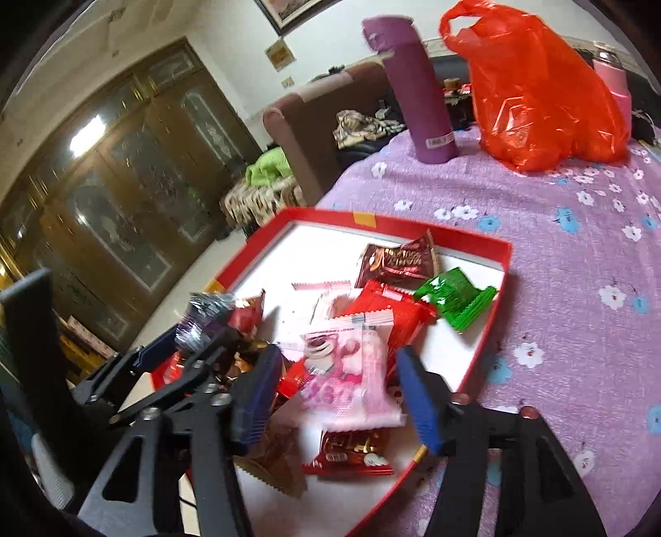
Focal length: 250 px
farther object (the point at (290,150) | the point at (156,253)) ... The point at (156,253)
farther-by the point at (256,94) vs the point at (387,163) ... 186 centimetres
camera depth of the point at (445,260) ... 19 centimetres
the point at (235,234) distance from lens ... 254 centimetres
